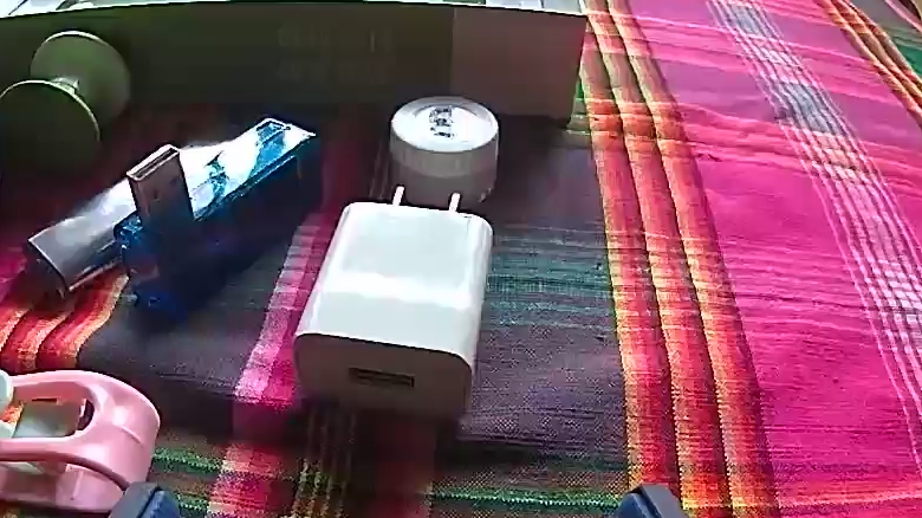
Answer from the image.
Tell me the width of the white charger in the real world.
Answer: 1.2 inches
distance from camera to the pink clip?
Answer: 4.6 inches
